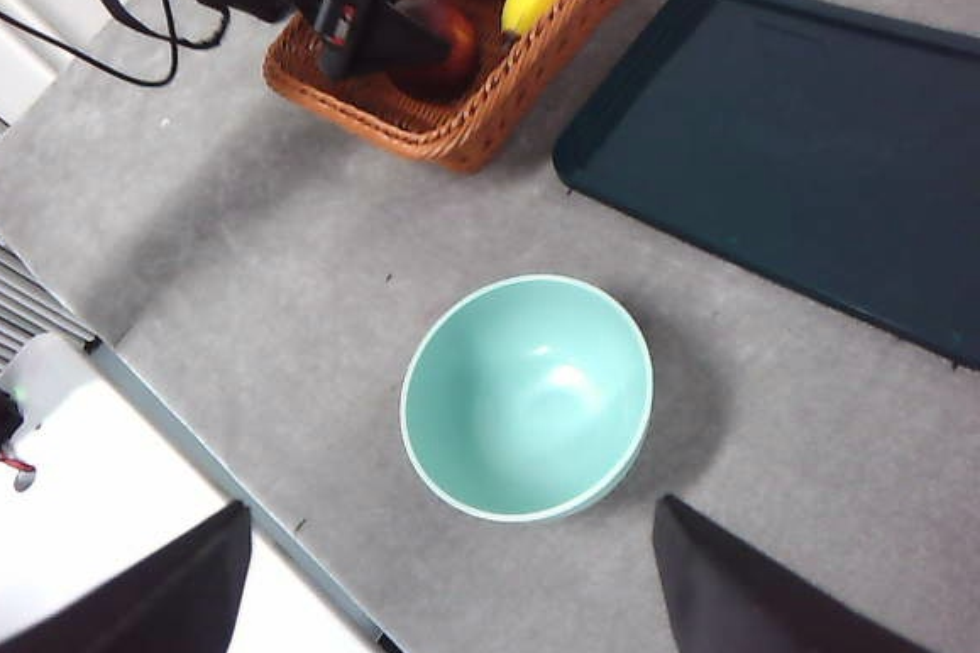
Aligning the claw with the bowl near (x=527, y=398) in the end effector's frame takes 4 centimetres right and 10 centimetres down.
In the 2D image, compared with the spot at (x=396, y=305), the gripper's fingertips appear lower.
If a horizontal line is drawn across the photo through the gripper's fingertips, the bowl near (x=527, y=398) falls above it.
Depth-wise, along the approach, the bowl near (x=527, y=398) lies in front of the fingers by 26 centimetres.
